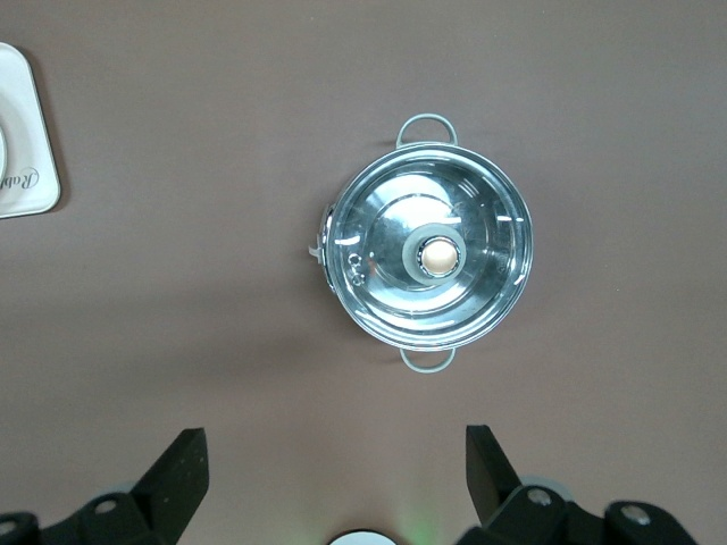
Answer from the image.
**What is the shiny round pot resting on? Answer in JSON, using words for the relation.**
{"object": "shiny round pot", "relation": "on", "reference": "plain brownish-grey surface"}

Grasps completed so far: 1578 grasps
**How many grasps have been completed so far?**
1578 grasps

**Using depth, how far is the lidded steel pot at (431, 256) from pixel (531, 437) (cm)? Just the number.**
41.1

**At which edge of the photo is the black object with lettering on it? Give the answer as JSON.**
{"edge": "left", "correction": "The object with lettering is white, not black."}

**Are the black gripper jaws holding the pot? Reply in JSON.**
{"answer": "no"}

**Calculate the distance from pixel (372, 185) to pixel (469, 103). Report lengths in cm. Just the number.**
20.8

